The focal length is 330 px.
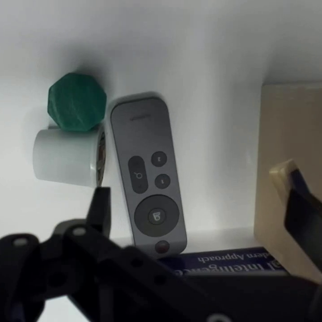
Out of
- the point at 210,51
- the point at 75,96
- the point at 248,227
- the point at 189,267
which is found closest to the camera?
the point at 75,96

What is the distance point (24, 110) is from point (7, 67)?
1.29 inches

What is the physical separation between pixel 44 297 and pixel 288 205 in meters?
0.12

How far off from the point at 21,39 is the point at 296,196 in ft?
0.69

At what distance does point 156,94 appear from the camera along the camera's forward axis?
264 millimetres

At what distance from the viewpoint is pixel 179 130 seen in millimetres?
276

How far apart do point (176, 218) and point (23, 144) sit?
0.14 meters

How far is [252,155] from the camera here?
29.5 cm

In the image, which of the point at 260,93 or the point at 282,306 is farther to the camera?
the point at 260,93

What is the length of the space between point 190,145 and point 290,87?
87 millimetres

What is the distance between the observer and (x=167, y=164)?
27.4 centimetres

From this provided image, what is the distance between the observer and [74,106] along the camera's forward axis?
0.711ft

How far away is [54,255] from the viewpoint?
0.11m

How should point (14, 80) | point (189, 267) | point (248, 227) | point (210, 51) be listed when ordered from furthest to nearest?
point (248, 227)
point (189, 267)
point (210, 51)
point (14, 80)

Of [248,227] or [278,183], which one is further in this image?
[248,227]

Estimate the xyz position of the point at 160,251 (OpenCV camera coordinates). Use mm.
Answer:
(-1, 80, 291)

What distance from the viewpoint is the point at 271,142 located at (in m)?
0.27

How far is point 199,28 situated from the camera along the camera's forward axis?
0.844ft

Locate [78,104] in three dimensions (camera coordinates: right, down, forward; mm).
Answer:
(-56, -39, 218)

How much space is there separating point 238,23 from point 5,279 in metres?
0.25

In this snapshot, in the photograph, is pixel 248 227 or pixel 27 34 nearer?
pixel 27 34

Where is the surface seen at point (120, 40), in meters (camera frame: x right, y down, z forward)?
(-0.031, -0.091, 0.248)

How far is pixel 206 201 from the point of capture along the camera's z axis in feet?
0.98
